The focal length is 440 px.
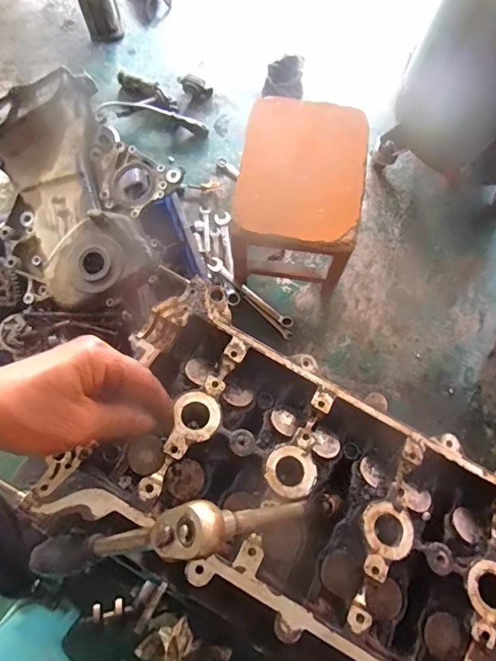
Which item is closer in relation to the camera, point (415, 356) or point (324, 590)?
point (324, 590)

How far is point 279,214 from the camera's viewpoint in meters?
0.765

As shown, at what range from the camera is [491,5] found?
791 millimetres

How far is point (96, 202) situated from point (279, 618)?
674 mm

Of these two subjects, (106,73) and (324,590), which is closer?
(324,590)

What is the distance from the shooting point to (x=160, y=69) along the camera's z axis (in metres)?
1.129

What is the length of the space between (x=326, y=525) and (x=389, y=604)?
0.232ft

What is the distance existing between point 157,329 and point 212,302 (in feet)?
0.185

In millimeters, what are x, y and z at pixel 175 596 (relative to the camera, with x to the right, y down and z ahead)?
(-128, 471, 787)

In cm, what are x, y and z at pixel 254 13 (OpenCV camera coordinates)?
(1.8, -86.6, 118.5)

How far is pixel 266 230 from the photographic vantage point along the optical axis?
75.8cm

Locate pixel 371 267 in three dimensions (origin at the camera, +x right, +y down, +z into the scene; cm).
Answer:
(27.9, -14.3, 98.4)

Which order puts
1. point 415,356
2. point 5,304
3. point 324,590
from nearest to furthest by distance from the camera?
point 324,590
point 5,304
point 415,356

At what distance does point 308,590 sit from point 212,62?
120.2cm

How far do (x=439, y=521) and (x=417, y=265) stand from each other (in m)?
0.731

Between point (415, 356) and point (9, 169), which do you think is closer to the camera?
point (9, 169)

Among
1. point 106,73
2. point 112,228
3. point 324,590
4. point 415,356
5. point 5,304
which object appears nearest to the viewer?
point 324,590

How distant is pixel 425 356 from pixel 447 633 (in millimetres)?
656

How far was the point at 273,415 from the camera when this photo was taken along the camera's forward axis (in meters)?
0.387

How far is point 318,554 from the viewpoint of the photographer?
34.6 cm

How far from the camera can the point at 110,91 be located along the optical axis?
1066 millimetres

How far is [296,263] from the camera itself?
970 millimetres

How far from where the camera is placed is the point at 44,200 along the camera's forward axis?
760 mm
